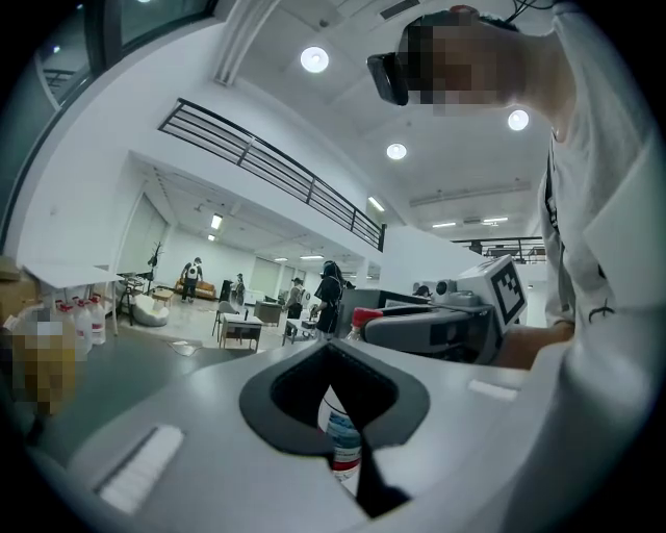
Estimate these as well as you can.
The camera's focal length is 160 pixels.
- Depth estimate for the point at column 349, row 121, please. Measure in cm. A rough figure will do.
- Roughly 343 cm.
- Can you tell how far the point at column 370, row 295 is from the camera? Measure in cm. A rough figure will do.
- 47 cm.
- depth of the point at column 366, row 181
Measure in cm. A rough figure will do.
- About 488 cm.
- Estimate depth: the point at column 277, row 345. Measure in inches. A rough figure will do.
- It's about 123 in away.
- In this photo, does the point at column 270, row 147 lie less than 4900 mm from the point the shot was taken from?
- Yes
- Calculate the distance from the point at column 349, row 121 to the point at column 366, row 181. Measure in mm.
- Roughly 1990 mm in a straight line.
